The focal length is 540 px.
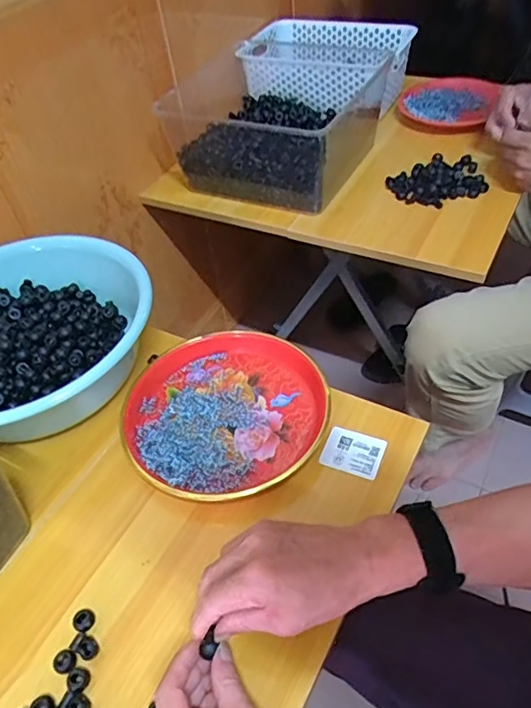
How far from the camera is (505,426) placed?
102.9 centimetres

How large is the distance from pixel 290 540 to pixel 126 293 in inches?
15.66

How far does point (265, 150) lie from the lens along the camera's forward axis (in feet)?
2.76

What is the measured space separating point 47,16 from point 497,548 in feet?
2.35

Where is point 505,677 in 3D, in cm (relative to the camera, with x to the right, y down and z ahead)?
(19.2, 25.9, 41.8)

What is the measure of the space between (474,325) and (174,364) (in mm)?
378

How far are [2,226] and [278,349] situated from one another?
15.12 inches

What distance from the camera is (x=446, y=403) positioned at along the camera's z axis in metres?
0.75

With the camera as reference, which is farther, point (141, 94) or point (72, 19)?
point (141, 94)

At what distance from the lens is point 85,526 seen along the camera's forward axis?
21.16 inches

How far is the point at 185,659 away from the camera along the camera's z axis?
0.38 m

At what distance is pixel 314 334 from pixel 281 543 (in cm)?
97.0

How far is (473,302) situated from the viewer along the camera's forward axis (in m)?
0.70

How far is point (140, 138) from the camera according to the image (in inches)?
32.96

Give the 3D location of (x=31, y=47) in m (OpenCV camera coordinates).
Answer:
(-0.267, -0.349, 0.635)

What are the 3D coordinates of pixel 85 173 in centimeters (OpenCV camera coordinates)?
(-25.5, -25.5, 78.2)

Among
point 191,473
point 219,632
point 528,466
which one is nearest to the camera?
point 219,632

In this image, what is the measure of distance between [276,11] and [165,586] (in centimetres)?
94.9

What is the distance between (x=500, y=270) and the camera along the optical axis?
96.1 centimetres

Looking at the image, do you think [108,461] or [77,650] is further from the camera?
[108,461]

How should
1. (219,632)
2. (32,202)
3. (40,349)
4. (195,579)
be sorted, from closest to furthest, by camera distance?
(219,632), (195,579), (40,349), (32,202)

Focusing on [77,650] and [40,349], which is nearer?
[77,650]

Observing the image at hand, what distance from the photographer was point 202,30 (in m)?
0.84
